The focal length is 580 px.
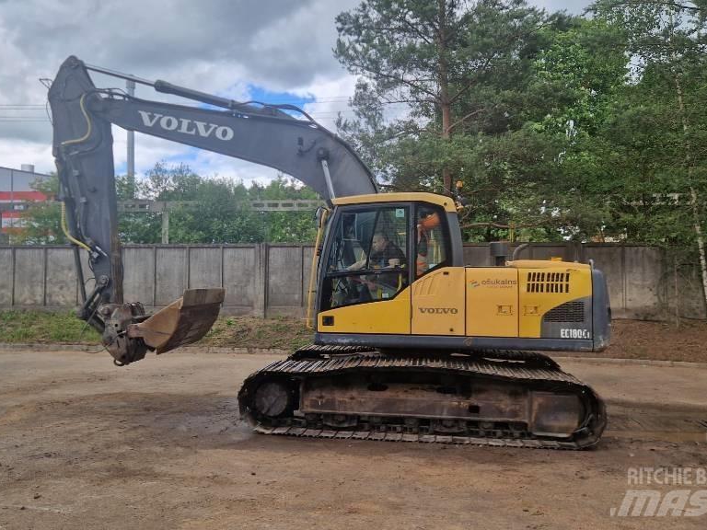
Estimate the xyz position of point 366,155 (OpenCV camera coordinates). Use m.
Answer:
(0.32, -2.67, 13.99)

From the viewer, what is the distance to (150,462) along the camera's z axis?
5.11 metres

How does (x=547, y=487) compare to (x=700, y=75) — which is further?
(x=700, y=75)

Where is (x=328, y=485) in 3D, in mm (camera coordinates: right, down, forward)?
(-206, 1768, 4605)

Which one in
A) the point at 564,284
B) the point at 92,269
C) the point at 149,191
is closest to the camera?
the point at 564,284

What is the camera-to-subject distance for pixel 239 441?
5887 millimetres

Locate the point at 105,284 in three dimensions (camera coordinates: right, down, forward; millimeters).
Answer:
(-3106, 248, 7075)

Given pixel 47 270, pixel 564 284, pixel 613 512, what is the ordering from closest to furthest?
pixel 613 512
pixel 564 284
pixel 47 270

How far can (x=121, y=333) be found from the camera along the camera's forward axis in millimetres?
6649

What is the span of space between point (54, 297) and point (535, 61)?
14731 millimetres

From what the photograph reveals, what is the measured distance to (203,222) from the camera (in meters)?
23.1

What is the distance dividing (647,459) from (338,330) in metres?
3.18

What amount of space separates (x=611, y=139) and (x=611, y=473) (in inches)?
420

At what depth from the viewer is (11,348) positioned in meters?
14.0

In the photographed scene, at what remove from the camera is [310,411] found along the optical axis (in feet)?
20.3

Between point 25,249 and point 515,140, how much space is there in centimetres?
1379

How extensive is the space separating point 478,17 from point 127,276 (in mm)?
11655

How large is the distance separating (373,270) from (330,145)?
2.09m

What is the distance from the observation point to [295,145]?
7413mm

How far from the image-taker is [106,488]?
4421mm

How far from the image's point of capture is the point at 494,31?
13.2 meters

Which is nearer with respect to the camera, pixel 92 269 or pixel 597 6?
pixel 92 269

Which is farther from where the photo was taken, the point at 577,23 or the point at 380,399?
the point at 577,23
